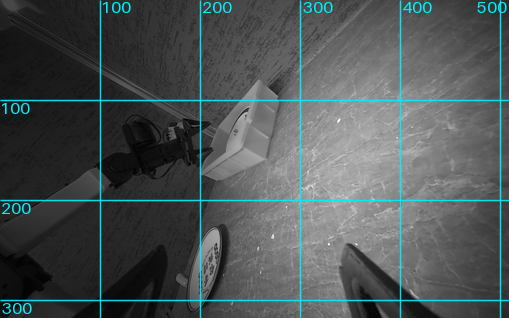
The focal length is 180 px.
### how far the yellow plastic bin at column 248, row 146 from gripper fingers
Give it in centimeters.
About 38.9cm.

